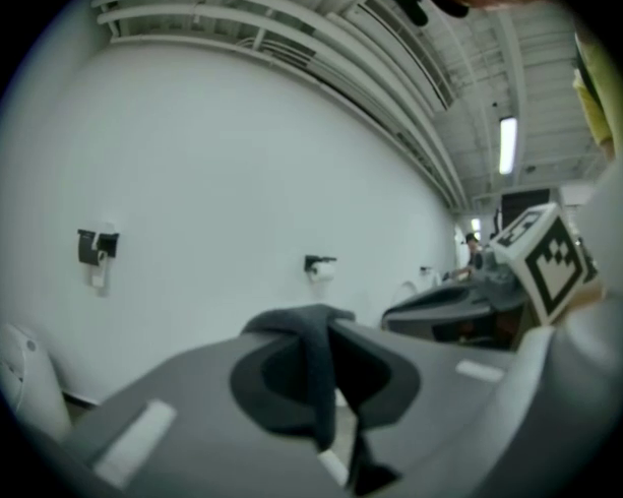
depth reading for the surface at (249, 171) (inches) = 28.1
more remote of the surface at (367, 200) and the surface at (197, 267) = surface at (367, 200)
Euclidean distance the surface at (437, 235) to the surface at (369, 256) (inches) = 81.2
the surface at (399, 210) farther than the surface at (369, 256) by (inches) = 11.6
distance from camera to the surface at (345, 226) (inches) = 40.9
